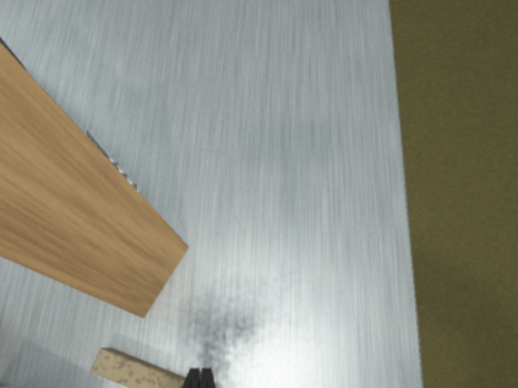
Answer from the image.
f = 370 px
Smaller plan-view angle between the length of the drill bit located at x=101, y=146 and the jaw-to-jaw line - 49 degrees
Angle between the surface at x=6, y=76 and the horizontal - 76 degrees
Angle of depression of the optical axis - 67 degrees
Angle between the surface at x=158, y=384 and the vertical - 90 degrees
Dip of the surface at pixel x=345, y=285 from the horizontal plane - 0 degrees
